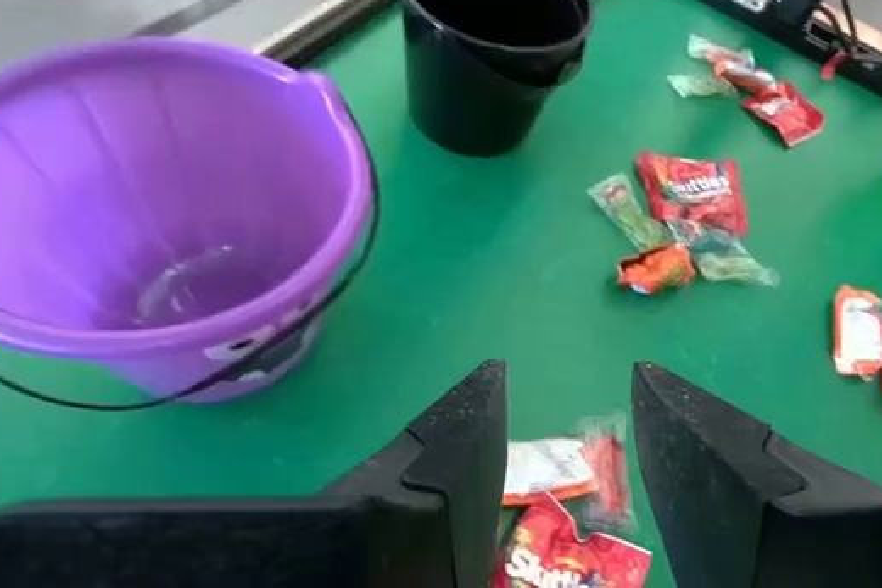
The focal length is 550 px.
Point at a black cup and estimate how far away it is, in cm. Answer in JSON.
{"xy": [474, 19], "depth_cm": 47.6}
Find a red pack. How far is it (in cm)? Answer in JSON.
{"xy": [692, 187], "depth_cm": 48.0}
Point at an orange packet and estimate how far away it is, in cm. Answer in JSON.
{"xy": [859, 326], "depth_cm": 44.2}
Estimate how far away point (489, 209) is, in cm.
43.3
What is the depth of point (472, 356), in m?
0.363
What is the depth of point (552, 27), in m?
0.454
